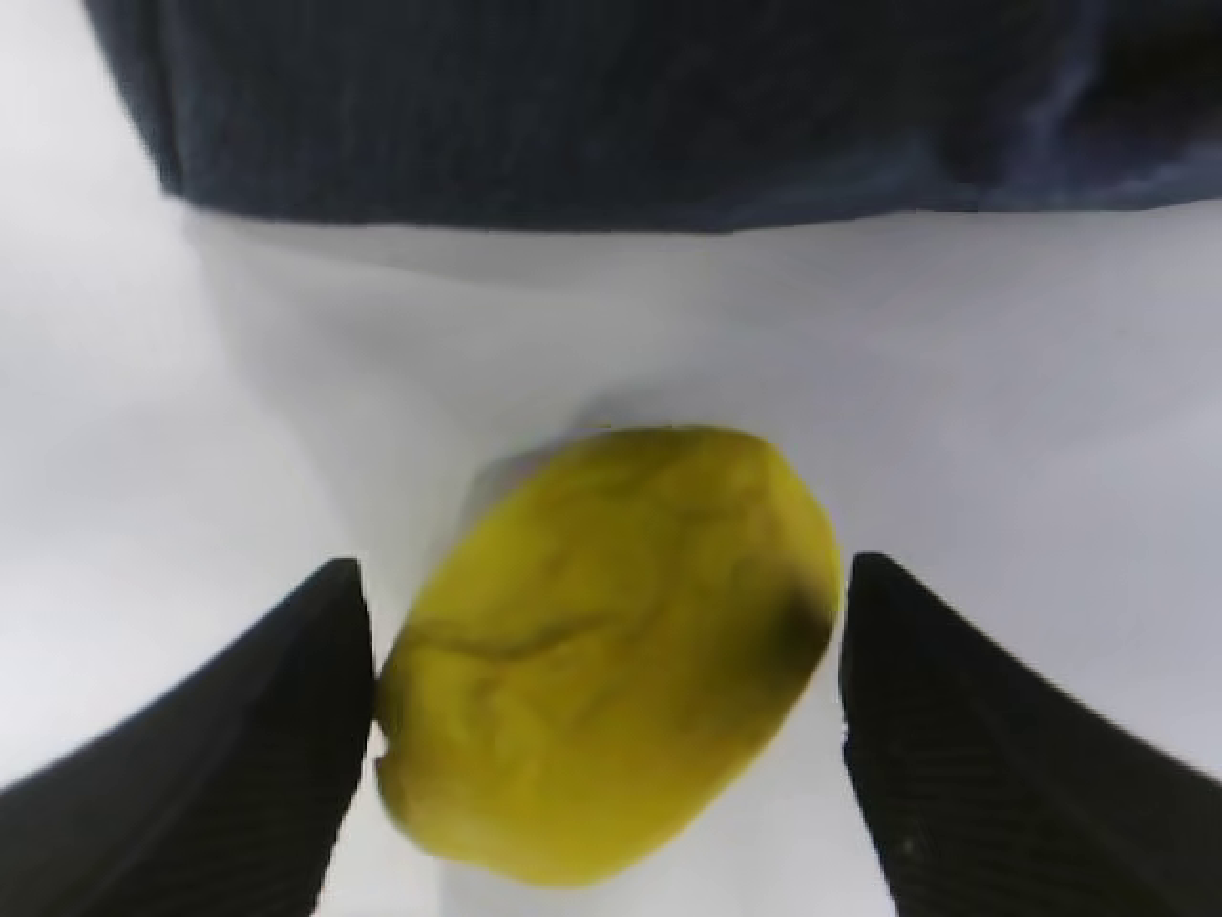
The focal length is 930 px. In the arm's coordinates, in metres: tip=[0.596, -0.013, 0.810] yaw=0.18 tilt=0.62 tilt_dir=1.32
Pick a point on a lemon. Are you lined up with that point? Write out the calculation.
Lemon: at (621, 631)
Spot straight below the gripper: (606, 620)
Gap right in the image ≈ -0.001 m
Gap up in the image ≈ -0.001 m
Image right, in the arm's axes = (cos(yaw), sin(yaw)) = (cos(0.18), sin(0.18)) = (0.984, 0.179)
Image up, in the arm's axes = (-sin(yaw), cos(yaw)) = (-0.179, 0.984)
Move = gap right * image right + gap up * image up = -0.001 * (0.984, 0.179) + (-0.001) * (-0.179, 0.984) = (-0.001, -0.001) m
New position = tip + move = (0.596, -0.013) + (-0.001, -0.001) = (0.595, -0.014) m
Distance to move = sqrt((-0.001)^2 + (-0.001)^2) = 0.001 m
Lined up (within 0.02 m)? 0.001 < 0.02, so yes
